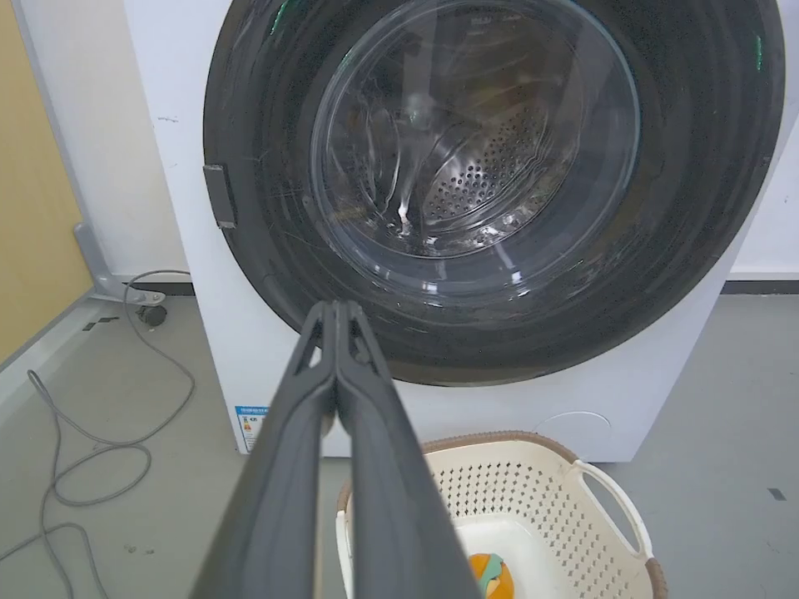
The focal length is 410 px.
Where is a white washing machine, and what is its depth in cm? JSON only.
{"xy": [476, 165], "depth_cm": 43.4}
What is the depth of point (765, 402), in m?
0.698
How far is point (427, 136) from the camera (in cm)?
42.5
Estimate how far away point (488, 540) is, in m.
0.539
